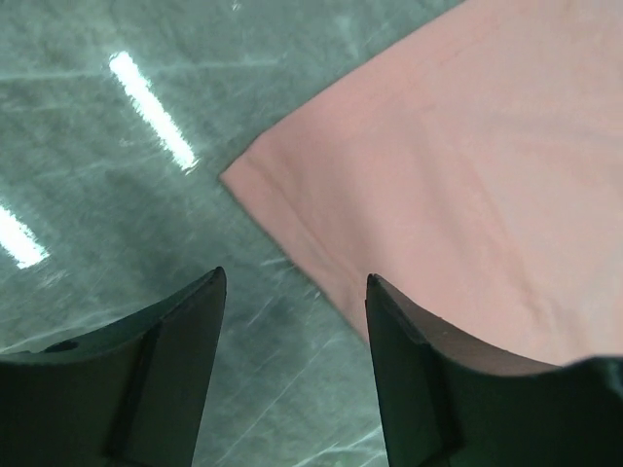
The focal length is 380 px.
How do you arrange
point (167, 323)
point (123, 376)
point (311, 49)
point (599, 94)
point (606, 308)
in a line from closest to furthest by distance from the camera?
point (123, 376)
point (167, 323)
point (311, 49)
point (599, 94)
point (606, 308)

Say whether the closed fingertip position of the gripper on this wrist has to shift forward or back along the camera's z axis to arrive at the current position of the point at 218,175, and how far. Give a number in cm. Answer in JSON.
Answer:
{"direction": "forward", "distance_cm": 3.4}

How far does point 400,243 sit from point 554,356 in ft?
0.702

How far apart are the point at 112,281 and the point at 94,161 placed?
53 mm

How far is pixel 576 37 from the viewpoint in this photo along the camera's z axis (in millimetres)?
281

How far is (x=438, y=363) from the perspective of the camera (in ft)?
0.224

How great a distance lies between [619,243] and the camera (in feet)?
1.160

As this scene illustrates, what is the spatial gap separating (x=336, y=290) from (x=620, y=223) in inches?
11.93

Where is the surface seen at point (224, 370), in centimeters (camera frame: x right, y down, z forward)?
(-4.5, 7.1, 20.0)

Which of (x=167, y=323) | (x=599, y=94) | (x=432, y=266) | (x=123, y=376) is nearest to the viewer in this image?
(x=123, y=376)

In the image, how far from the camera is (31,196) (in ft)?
0.499

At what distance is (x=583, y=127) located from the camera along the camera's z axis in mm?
302

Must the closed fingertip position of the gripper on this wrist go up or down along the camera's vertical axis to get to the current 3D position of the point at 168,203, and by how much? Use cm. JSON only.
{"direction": "up", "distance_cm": 3.3}

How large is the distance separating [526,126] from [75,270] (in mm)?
295

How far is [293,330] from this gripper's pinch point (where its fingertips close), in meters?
0.075

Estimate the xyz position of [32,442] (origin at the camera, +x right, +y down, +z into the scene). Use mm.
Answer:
(-39, 29, 53)

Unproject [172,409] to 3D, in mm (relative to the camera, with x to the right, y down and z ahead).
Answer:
(-35, 44, 96)

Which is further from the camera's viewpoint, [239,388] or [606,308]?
[606,308]

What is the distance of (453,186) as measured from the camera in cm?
25.0

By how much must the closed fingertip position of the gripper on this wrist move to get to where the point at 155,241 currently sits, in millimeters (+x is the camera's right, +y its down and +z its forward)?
(-66, -15, 26)

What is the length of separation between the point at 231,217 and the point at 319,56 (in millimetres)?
94

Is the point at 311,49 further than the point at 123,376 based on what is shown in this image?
Yes

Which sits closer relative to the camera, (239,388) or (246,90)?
(246,90)

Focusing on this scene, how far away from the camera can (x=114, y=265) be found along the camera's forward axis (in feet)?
0.556

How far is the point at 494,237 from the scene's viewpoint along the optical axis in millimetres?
276

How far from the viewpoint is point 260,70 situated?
0.602ft

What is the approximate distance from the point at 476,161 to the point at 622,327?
278 millimetres
